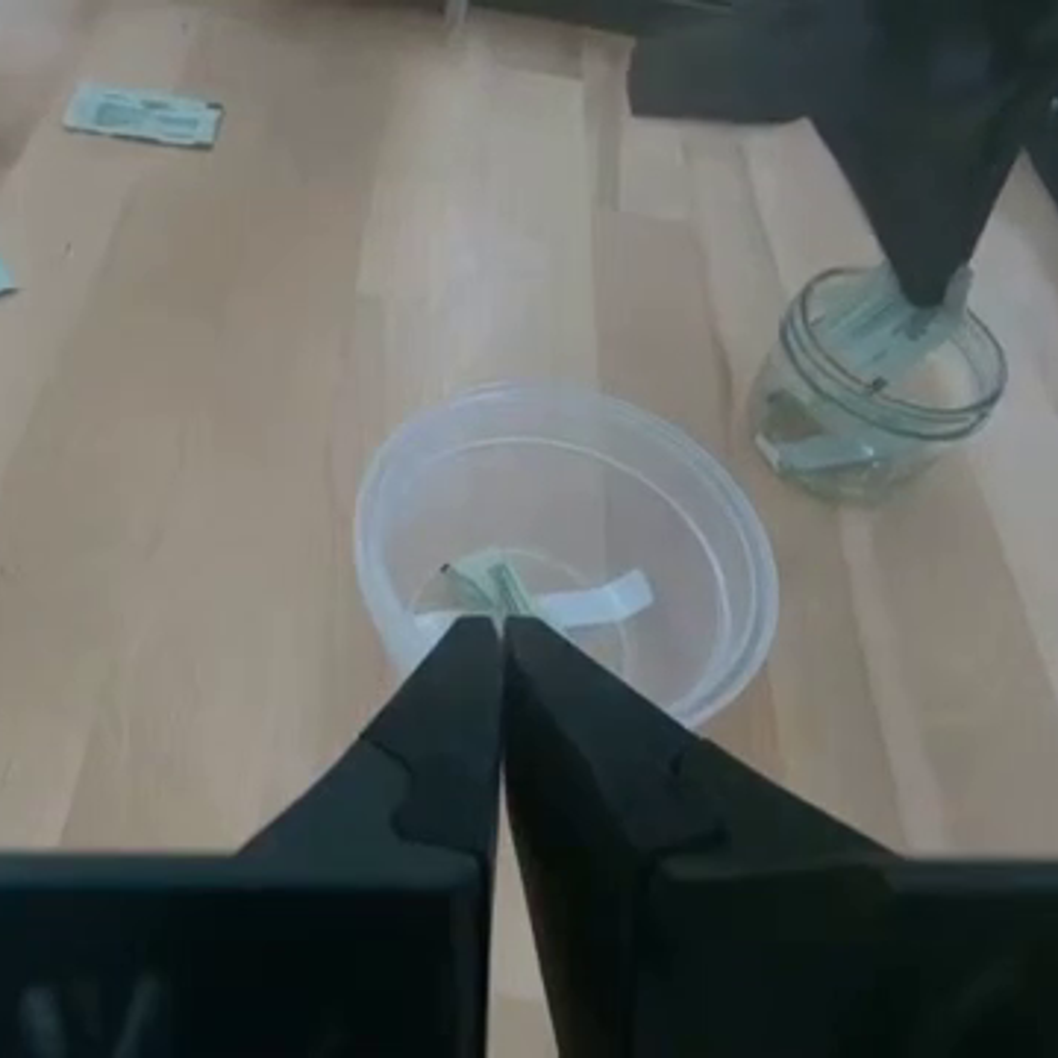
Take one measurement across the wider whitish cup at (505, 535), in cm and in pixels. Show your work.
Real span ~ 10.8 cm
Edge pixels: (353, 511), (777, 579)
Span in the image = sqrt((777 - 353)**2 + (579 - 511)**2) = 429 px
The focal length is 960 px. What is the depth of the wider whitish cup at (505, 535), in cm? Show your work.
Depth = focal length * real span / span in the image = 960 * 10.8 / 429 = 24.2 cm
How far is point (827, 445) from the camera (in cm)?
31.8
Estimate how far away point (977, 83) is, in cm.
25.4
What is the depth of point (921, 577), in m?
0.315
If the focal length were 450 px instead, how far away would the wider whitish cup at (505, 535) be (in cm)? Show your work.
Depth = focal length * real span / span in the image = 450 * 10.8 / 429 = 11.3 cm
